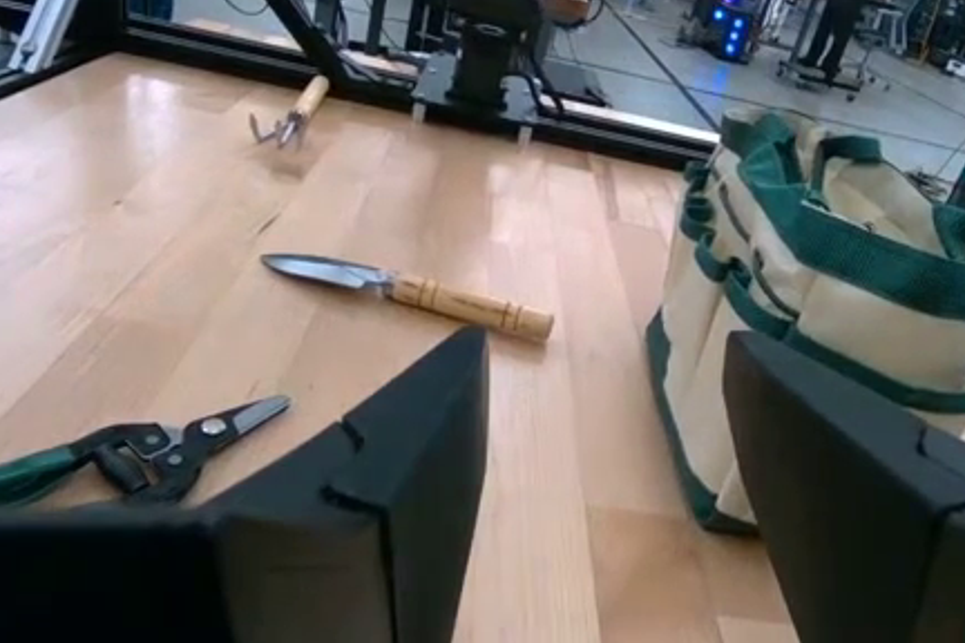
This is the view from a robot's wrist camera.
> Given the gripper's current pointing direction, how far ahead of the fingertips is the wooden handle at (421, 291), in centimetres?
27.7
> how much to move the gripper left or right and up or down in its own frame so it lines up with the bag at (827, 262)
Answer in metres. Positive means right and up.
(+0.092, -0.044)
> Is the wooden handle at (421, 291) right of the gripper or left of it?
left
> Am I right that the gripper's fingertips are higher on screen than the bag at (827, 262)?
no
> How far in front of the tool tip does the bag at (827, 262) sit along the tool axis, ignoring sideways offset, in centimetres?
15.1
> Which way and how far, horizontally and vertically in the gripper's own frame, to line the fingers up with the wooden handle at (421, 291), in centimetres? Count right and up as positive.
(-8.2, -11.2)
